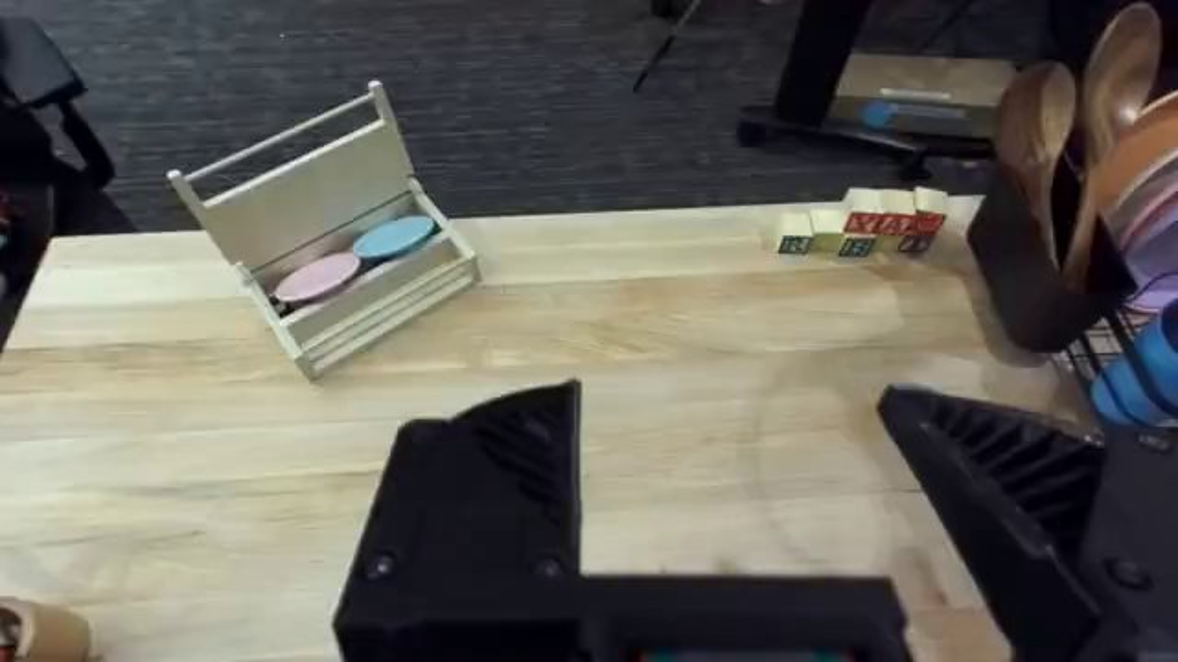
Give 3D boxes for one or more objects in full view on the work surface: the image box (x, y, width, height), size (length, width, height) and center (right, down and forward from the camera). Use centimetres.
1. wooden toolbox: [167, 81, 313, 298], [19.0, 15.6, 11.2], [-22.4, -8.3, 61.6] cm

